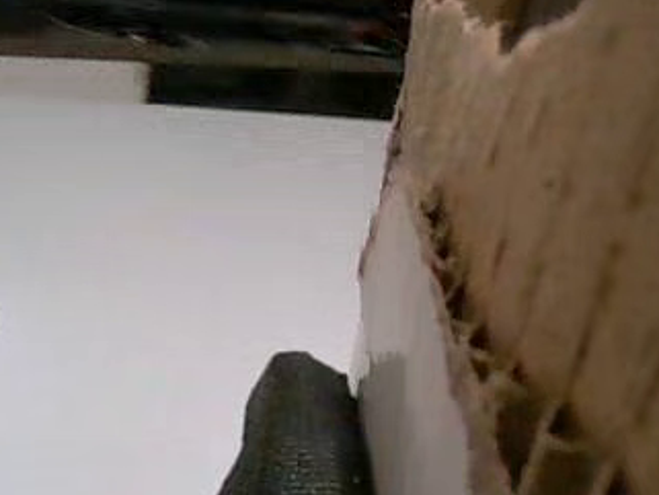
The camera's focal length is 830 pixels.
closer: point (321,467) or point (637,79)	Point (637,79).
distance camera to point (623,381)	4.9cm.
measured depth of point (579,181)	5.5cm.
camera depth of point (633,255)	4.9cm.
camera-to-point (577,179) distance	5.5cm.
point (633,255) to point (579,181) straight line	0.7cm.
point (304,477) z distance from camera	6.6cm.
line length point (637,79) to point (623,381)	1.7cm.
